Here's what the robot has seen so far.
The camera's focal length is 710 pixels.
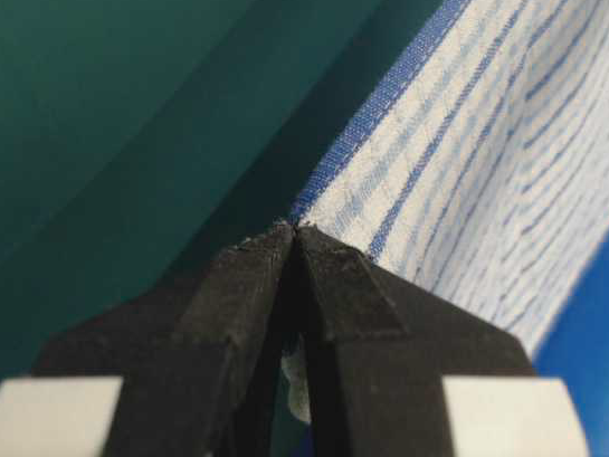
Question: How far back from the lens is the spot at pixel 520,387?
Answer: 7.9 cm or so.

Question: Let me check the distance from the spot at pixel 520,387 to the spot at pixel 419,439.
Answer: I get 1.4 cm.

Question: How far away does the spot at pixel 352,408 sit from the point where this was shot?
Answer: Maybe 7.8 cm.

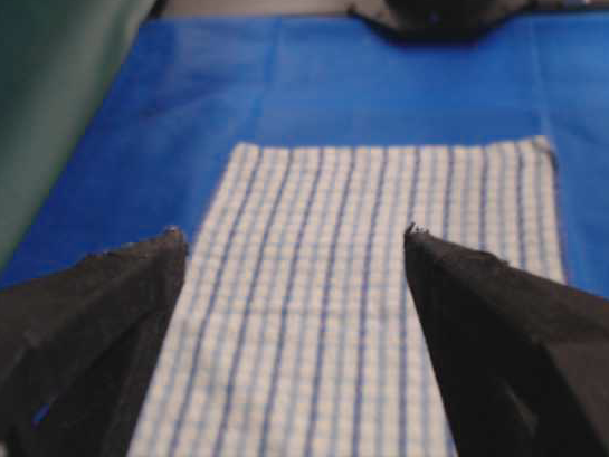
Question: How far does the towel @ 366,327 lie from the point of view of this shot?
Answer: I'd say 47.2 cm.

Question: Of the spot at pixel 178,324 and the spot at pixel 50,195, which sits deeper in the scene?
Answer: Probably the spot at pixel 50,195.

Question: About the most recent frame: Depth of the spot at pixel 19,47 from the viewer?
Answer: It's roughly 61.1 cm from the lens.

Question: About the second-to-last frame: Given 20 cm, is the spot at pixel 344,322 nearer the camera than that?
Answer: yes

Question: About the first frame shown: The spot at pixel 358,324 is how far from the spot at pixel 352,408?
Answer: That's roughly 2.4 cm.

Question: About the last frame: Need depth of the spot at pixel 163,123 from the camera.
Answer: Approximately 67.8 cm.

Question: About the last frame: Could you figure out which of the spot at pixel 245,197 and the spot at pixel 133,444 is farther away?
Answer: The spot at pixel 245,197 lies farther out.

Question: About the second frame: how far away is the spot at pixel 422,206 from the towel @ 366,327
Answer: Close to 12.6 cm.

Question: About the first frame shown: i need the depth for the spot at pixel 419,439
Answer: Depth: 7.3 cm.

